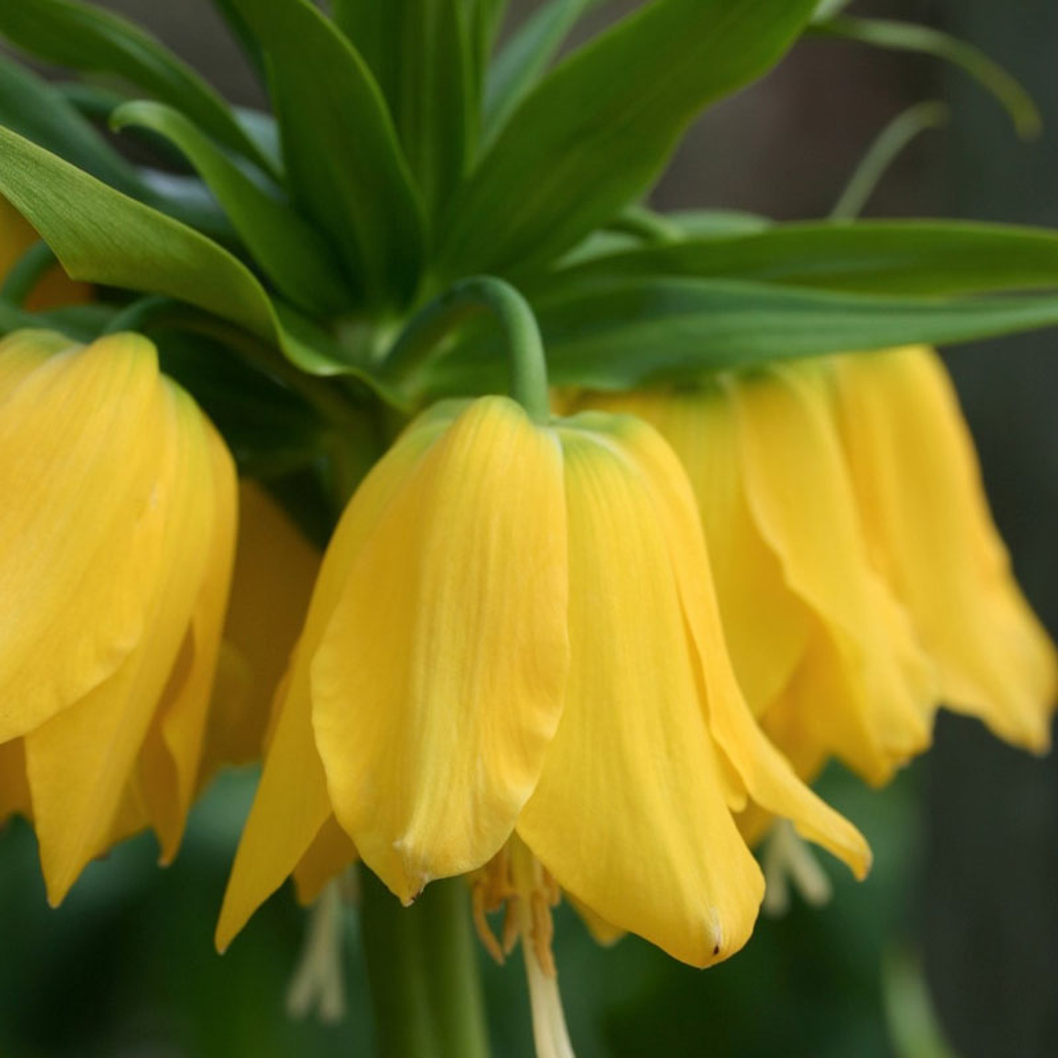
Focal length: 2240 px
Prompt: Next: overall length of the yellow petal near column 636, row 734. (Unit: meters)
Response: 0.054 meters.

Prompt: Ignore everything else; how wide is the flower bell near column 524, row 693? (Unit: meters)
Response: 0.055 meters.

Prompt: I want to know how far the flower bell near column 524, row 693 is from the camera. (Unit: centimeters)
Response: 21.8 centimeters.

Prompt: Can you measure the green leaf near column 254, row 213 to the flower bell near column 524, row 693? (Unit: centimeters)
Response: 6.7 centimeters.

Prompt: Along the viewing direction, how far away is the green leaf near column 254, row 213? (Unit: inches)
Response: 9.8 inches.

